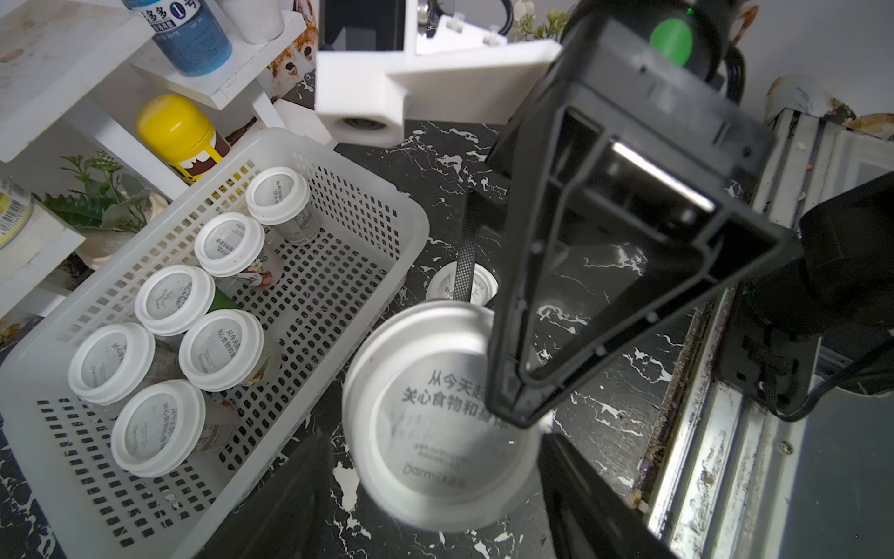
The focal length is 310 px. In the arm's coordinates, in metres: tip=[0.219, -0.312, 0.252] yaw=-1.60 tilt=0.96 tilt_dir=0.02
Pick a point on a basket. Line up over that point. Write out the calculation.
Basket: at (113, 513)
Going straight down, the gripper lands at: (439, 449)
Gap right in the image: about -0.253 m
Gap up in the image: about -0.037 m
Image right, in the arm's axes = (cos(yaw), sin(yaw)) = (cos(-1.60), sin(-1.60)) = (-0.029, -1.000)
Image up, in the arm's axes = (-sin(yaw), cos(yaw)) = (1.000, -0.029)
Move = gap right * image right + gap up * image up = -0.253 * (-0.029, -1.000) + (-0.037) * (1.000, -0.029) = (-0.030, 0.254) m
Target = tip + move = (0.219, -0.312) + (-0.030, 0.254) = (0.189, -0.058) m
Length of the move = sqrt((-0.030)^2 + 0.254^2) = 0.256 m
Already lined up (within 0.02 m)? 0.256 >= 0.02, so no
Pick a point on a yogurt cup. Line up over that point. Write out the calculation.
Yogurt cup: at (172, 424)
Going straight down, the gripper lands at: (439, 449)
Gap right in the image: about -0.240 m
Gap up in the image: about 0.020 m
Image right, in the arm's axes = (cos(yaw), sin(yaw)) = (cos(-1.60), sin(-1.60)) = (-0.029, -1.000)
Image up, in the arm's axes = (-sin(yaw), cos(yaw)) = (1.000, -0.029)
Move = gap right * image right + gap up * image up = -0.240 * (-0.029, -1.000) + 0.020 * (1.000, -0.029) = (0.027, 0.239) m
Target = tip + move = (0.219, -0.312) + (0.027, 0.239) = (0.246, -0.073) m
Length of the move = sqrt(0.027^2 + 0.239^2) = 0.241 m
Already lined up (within 0.02 m)? 0.241 >= 0.02, so no
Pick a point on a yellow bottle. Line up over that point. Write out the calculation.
Yellow bottle: at (175, 129)
Going straight down, the gripper lands at: (439, 449)
Gap right in the image: about -0.309 m
Gap up in the image: about 0.307 m
Image right, in the arm's axes = (cos(yaw), sin(yaw)) = (cos(-1.60), sin(-1.60)) = (-0.029, -1.000)
Image up, in the arm's axes = (-sin(yaw), cos(yaw)) = (1.000, -0.029)
Move = gap right * image right + gap up * image up = -0.309 * (-0.029, -1.000) + 0.307 * (1.000, -0.029) = (0.316, 0.300) m
Target = tip + move = (0.219, -0.312) + (0.316, 0.300) = (0.535, -0.012) m
Length of the move = sqrt(0.316^2 + 0.300^2) = 0.436 m
Already lined up (within 0.02 m)? 0.436 >= 0.02, so no
